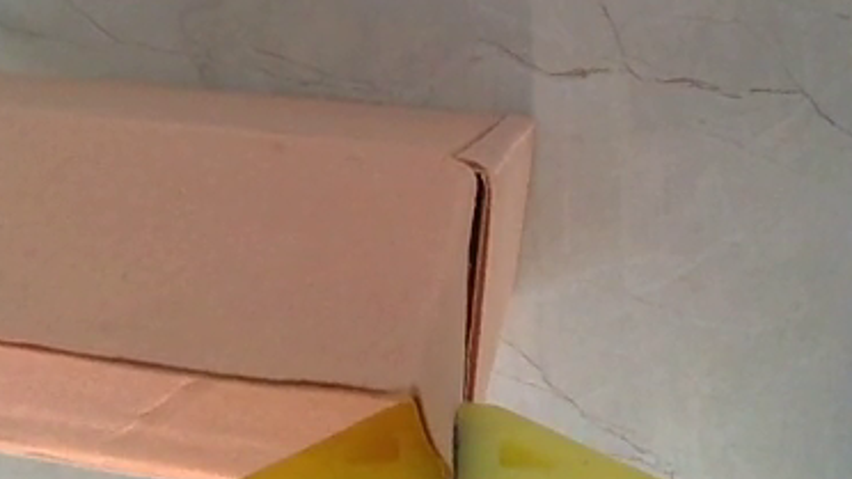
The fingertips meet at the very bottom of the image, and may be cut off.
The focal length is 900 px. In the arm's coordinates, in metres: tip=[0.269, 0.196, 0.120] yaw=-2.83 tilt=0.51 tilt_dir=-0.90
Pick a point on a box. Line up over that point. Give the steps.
Box: pixel (177, 285)
Spot straight below the gripper: (540, 281)
Error right in the picture ≈ -0.034 m
Error up in the picture ≈ 0.016 m
Picture right, in the arm's axes = (cos(yaw), sin(yaw)) = (cos(-2.83), sin(-2.83)) = (-0.952, -0.307)
Picture up, in the arm's axes = (-sin(yaw), cos(yaw)) = (0.307, -0.952)
Move = error right * picture right + error up * picture up = -0.034 * (-0.952, -0.307) + 0.016 * (0.307, -0.952) = (0.037, -0.005) m
New position = tip + move = (0.269, 0.196) + (0.037, -0.005) = (0.306, 0.191) m
Distance to move = sqrt(0.037^2 + (-0.005)^2) = 0.037 m
Lined up to begin with (within 0.02 m)? 0.037 >= 0.02, so no
